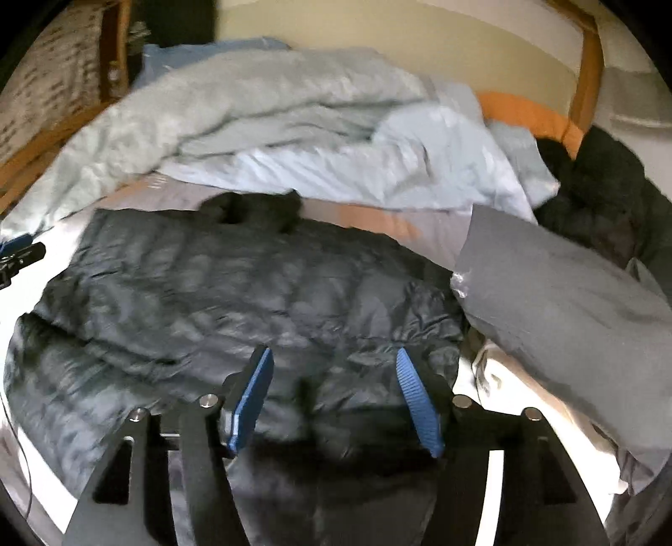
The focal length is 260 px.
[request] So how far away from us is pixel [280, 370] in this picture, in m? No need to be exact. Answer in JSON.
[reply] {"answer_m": 0.20}
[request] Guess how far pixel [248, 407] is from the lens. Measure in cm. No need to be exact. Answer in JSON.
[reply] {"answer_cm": 8}
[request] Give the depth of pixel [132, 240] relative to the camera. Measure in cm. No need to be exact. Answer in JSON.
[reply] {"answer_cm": 25}
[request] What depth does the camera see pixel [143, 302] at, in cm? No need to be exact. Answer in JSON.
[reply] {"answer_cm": 23}
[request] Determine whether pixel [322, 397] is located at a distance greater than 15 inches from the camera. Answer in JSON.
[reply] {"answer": false}
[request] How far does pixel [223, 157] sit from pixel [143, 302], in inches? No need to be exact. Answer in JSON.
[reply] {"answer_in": 15}
